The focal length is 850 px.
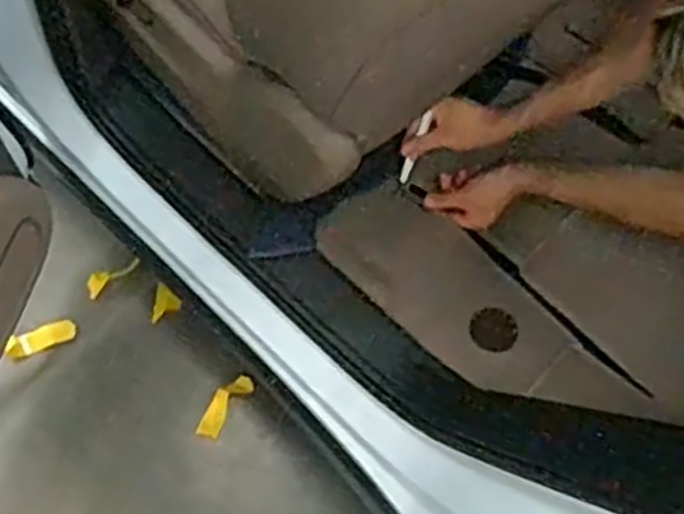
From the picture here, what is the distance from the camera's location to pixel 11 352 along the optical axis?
4.594 ft

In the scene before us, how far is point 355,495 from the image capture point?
135.7 cm

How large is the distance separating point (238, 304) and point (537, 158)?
43.0 centimetres

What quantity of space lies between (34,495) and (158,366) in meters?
0.307

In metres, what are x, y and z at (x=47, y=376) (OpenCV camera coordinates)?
(-0.514, 0.210, 1.426)

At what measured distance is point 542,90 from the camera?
1.093 metres

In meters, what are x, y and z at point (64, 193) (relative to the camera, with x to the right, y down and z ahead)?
(-0.476, -0.108, 1.412)

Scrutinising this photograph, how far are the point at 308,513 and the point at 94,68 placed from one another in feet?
2.464

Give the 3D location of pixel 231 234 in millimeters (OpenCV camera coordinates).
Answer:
(-153, -30, 1149)

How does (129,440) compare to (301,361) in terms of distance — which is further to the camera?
(129,440)

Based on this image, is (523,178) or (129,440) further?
(129,440)

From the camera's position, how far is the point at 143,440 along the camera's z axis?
1427mm

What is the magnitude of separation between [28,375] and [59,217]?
28.0cm

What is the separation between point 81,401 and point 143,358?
0.434 feet

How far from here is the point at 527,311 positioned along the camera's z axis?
1122mm

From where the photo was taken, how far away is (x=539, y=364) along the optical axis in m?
1.132

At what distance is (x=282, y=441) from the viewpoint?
138.9 centimetres

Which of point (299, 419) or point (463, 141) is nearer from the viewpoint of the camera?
point (463, 141)

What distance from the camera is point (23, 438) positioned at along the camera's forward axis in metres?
1.409

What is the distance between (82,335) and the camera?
144.3 centimetres

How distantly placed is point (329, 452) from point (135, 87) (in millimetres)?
642
